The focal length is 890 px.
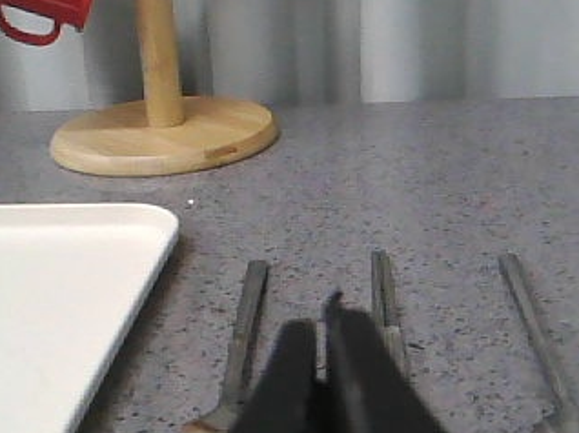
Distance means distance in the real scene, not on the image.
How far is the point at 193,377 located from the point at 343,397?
250 millimetres

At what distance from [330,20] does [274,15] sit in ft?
0.142

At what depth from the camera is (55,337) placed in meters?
0.367

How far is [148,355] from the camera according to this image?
1.157 ft

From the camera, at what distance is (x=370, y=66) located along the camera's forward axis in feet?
2.199

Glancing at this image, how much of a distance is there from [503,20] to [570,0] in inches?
1.95

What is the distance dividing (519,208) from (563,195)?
0.101ft

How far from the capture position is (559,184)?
1.634ft

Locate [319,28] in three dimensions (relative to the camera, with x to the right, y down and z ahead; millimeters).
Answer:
(23, -143, 672)

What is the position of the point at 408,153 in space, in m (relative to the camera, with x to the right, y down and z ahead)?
(0.075, -0.040, 0.562)

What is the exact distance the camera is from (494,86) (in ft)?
2.216

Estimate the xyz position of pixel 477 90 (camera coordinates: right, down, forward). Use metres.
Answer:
(0.145, -0.097, 0.679)

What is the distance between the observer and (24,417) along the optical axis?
317 millimetres

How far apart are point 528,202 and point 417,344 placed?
159 millimetres

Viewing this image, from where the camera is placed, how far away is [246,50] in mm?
672

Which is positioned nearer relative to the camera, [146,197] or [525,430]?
[525,430]

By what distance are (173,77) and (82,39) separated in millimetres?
126

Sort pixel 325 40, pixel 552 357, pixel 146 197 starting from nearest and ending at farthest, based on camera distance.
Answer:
pixel 552 357
pixel 146 197
pixel 325 40

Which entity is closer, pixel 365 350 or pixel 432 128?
pixel 365 350

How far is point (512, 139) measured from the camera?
0.580 m

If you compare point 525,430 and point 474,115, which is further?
point 474,115

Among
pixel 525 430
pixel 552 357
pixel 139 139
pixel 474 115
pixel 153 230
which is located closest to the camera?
pixel 525 430

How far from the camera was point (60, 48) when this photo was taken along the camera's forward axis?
681 mm
